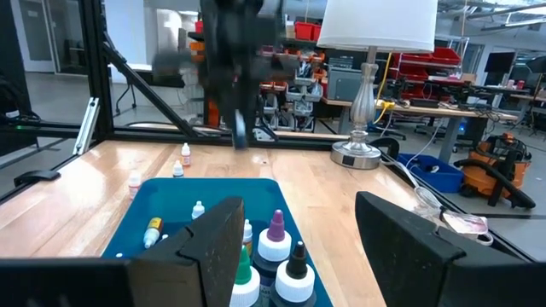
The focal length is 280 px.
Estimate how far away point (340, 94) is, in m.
2.22
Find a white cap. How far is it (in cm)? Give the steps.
Location: (294, 289)
Edge pixels: (276, 279), (313, 285)
Size in the image = √((313 − 276)² + (285 − 279)²) = 37 px
Physical size ≈ 2.6 cm
Distance = focal length × physical size ÷ size in the image = 280 × 2.6 ÷ 37 = 19.7 cm
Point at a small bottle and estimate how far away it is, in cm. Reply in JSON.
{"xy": [152, 233], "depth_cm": 34.9}
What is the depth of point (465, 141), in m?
3.35
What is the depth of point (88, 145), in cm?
65.1
